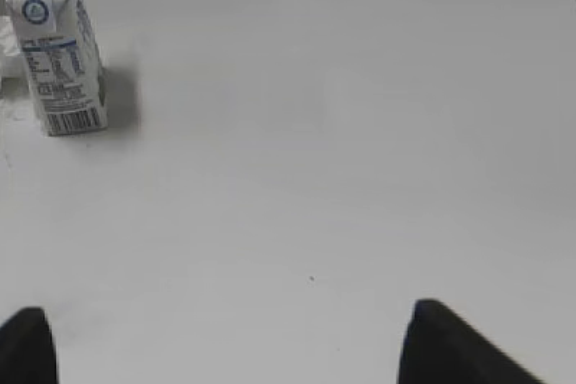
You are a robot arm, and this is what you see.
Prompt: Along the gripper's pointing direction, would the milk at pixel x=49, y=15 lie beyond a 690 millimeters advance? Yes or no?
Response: No.

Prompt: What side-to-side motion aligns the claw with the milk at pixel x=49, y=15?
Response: 93 millimeters to the left.

